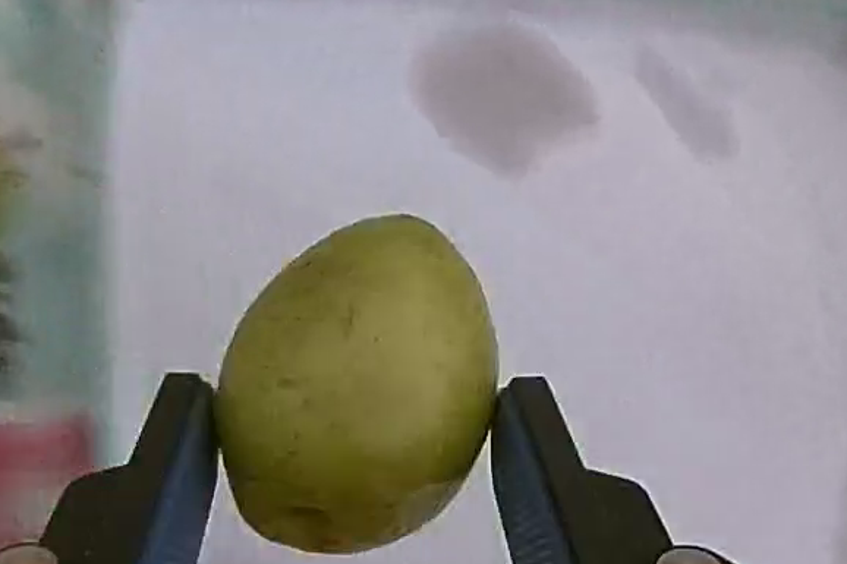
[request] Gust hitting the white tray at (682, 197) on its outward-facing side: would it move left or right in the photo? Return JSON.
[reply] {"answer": "left"}
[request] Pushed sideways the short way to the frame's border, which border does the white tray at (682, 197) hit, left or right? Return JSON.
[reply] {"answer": "right"}
